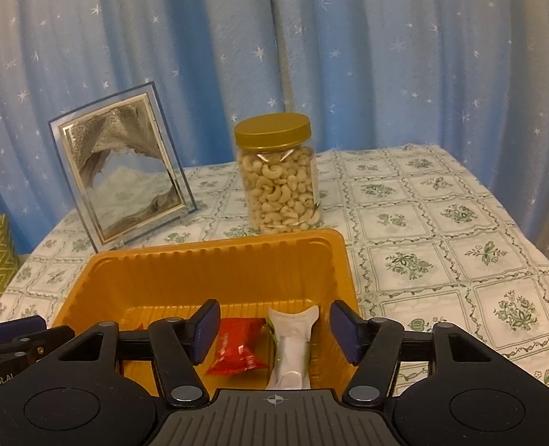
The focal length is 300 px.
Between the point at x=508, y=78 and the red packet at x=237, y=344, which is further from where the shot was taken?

the point at x=508, y=78

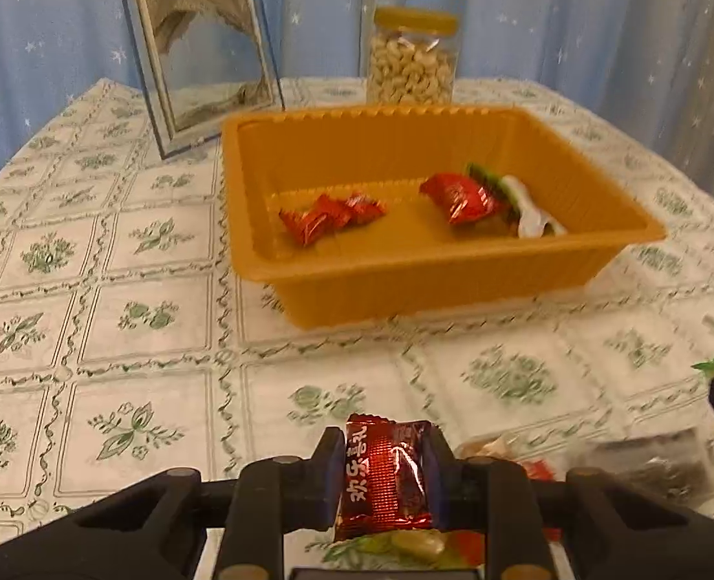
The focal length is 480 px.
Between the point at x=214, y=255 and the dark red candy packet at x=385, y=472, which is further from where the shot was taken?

the point at x=214, y=255

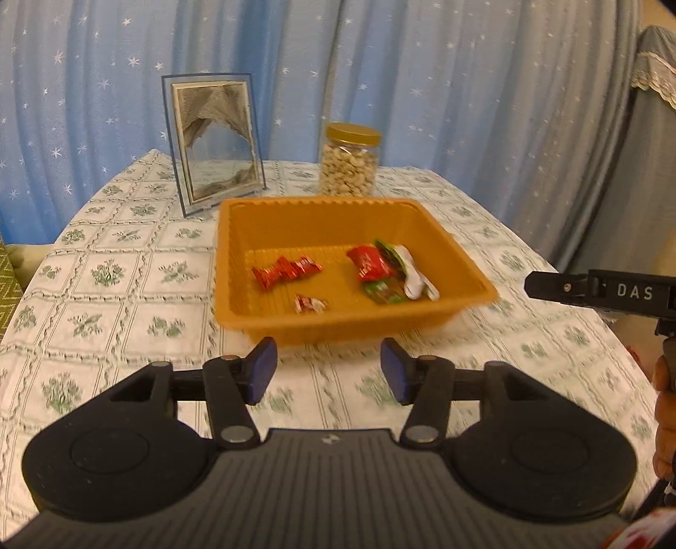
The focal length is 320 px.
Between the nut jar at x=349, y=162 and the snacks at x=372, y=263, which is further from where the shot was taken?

the nut jar

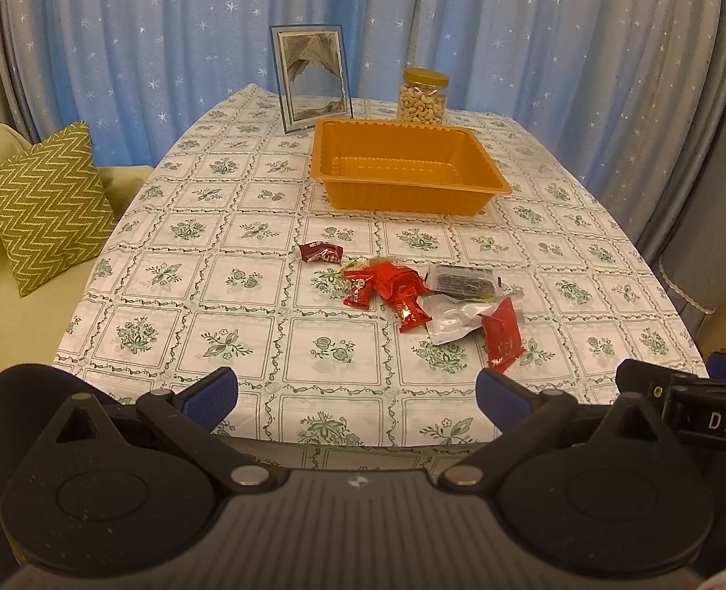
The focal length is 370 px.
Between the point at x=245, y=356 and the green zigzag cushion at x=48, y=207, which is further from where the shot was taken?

the green zigzag cushion at x=48, y=207

